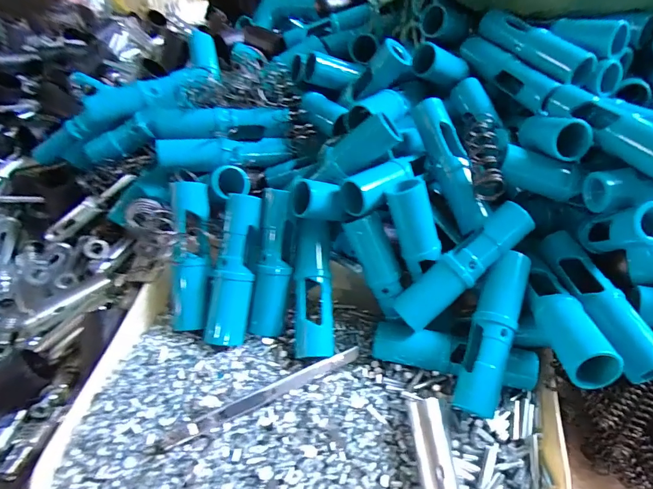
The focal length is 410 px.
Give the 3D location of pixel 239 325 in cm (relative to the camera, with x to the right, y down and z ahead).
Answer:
(-6.9, 6.5, 33.5)

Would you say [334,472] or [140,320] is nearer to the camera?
[334,472]

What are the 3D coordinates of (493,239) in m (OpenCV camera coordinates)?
(0.124, -0.004, 0.291)

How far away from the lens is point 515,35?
0.36 metres

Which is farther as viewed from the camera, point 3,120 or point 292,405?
point 3,120

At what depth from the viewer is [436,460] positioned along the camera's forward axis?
0.816 ft

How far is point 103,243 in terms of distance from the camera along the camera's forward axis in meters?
0.40

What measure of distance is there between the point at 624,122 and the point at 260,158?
0.29 meters

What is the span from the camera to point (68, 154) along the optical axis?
46.3cm

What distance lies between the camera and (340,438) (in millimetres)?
275

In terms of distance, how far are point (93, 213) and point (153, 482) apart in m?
0.28

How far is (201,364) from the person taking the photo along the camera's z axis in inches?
12.61

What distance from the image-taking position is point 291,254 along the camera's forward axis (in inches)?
13.32

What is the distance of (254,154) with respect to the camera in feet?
1.26

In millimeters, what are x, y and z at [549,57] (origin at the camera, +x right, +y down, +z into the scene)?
(194, -163, 337)

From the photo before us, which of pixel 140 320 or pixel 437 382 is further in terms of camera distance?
pixel 140 320

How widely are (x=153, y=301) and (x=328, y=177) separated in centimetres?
18.4

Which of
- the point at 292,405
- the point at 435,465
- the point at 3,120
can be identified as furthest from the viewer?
the point at 3,120

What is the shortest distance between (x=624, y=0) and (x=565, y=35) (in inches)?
2.28

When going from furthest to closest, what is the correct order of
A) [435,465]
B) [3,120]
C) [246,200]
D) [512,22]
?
[3,120] > [512,22] > [246,200] > [435,465]

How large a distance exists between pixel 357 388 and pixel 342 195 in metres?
0.15

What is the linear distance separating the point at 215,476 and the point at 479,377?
0.18 metres

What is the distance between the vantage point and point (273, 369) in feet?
1.05
